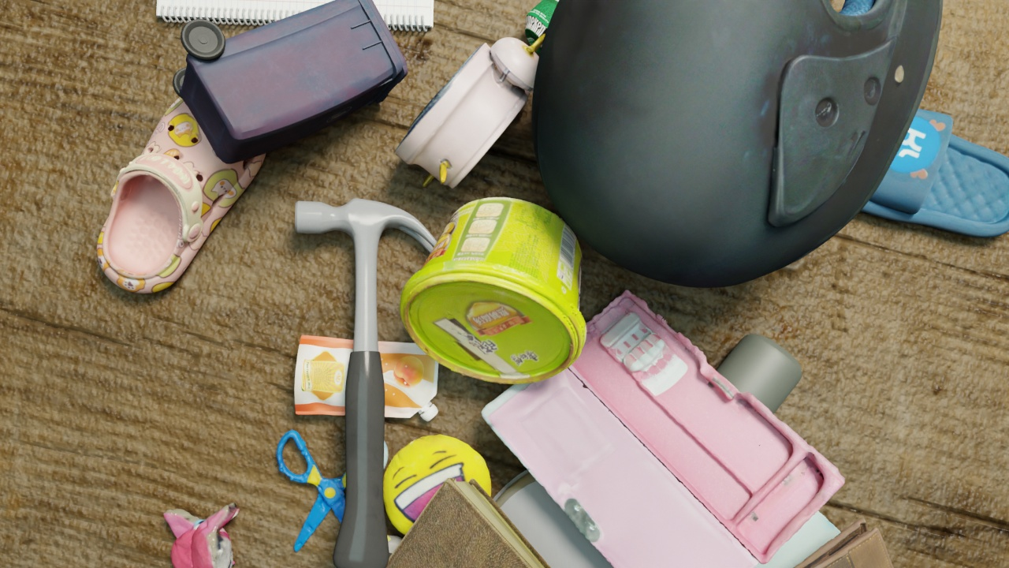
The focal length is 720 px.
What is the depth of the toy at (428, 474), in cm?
62.4
